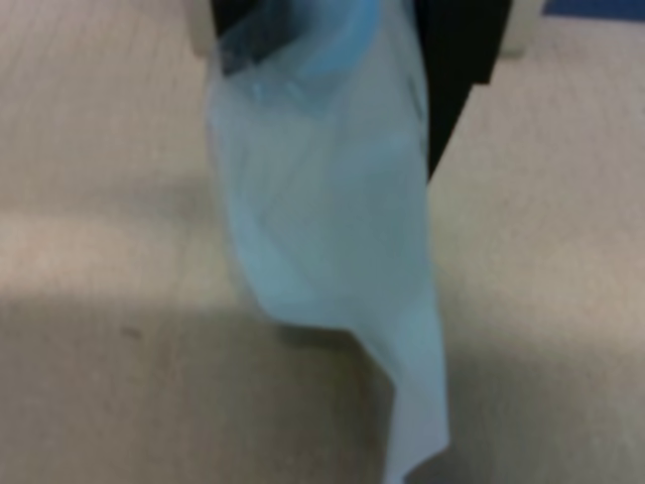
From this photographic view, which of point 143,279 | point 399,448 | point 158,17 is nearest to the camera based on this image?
point 399,448

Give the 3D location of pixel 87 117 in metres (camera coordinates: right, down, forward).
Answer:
(-0.055, -0.028, 0.144)

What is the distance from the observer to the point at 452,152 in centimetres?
14.9

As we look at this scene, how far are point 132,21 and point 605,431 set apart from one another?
0.146m

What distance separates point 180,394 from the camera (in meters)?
0.108

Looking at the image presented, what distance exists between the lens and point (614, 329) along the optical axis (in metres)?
0.124

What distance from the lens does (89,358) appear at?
110 millimetres

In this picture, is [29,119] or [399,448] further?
[29,119]

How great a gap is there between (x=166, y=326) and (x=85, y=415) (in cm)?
2.0

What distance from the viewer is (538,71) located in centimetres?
17.1

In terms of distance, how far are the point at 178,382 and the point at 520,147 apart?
97 mm

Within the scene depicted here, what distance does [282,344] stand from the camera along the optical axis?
0.379ft

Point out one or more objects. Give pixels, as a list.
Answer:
- cotton packet [333,252]

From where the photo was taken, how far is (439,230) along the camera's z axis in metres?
0.134

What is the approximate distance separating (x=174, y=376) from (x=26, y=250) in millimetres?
40

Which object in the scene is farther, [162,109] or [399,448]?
[162,109]

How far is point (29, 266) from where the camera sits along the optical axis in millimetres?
119

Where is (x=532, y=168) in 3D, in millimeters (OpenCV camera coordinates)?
(49, -17, 148)
